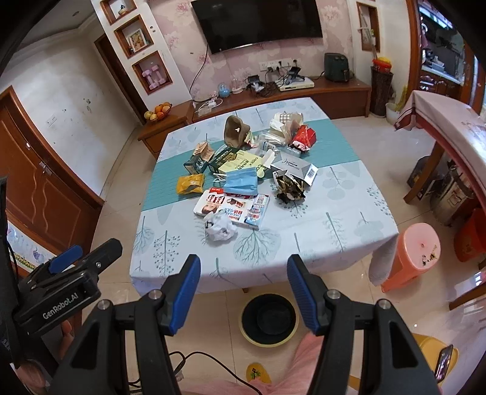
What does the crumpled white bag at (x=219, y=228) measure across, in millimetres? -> 59 millimetres
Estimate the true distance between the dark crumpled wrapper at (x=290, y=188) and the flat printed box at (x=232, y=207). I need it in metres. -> 0.140 metres
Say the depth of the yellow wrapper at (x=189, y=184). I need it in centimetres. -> 47.9 centimetres
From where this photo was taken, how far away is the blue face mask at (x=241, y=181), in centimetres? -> 42.5 centimetres
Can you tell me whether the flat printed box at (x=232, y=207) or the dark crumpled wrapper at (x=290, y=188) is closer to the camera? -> The dark crumpled wrapper
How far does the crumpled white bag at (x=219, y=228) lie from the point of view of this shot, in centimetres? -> 37.1 centimetres
